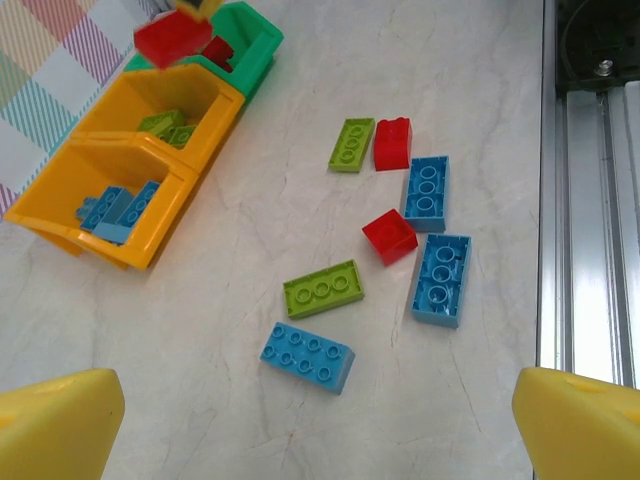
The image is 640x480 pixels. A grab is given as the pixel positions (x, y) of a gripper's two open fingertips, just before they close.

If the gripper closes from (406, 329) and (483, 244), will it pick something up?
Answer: Yes

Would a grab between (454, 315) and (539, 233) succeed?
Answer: No

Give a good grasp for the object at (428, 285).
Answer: [[407, 278], [482, 289]]

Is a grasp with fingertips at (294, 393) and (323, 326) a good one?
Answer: Yes

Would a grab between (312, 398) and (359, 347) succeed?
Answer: Yes

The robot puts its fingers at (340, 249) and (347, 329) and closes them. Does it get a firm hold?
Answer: Yes

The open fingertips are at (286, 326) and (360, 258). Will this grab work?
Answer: No

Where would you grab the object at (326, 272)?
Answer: [[320, 265], [331, 323]]

